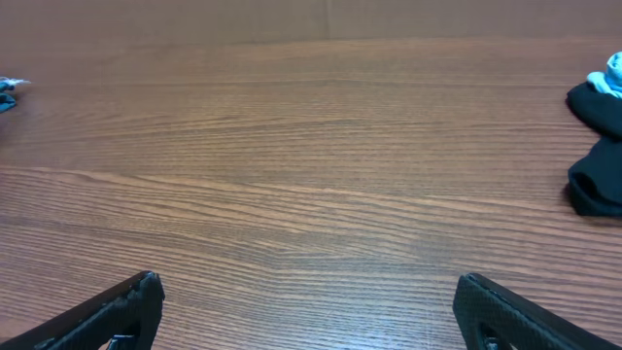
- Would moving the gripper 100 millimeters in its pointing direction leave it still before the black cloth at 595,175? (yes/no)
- Yes
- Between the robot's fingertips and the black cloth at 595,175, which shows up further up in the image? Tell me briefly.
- In the image, the black cloth at 595,175 appears further up.
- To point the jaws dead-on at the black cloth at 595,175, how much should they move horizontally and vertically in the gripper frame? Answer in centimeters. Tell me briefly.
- Go 23.7 centimeters to the right and 3.8 centimeters down.
